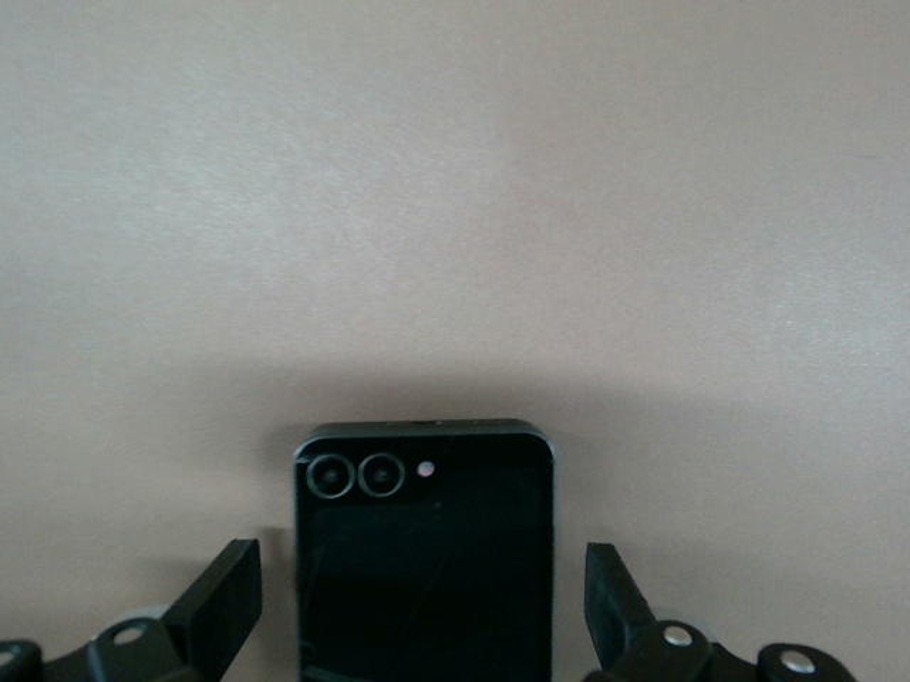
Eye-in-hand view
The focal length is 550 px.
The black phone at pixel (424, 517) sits 1 in from the gripper's fingertips.
